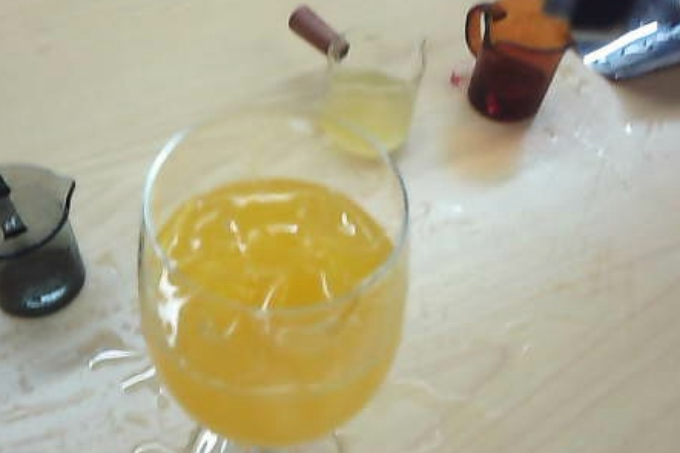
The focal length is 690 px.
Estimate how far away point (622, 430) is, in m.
0.344
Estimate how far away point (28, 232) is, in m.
0.388
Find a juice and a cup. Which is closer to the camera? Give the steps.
Juice: at (269, 346), depth ~ 17.6 cm
Cup: at (518, 43), depth ~ 43.1 cm
Comparison: 17.6 < 43.1
Closer to the camera: juice
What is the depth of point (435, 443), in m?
0.338
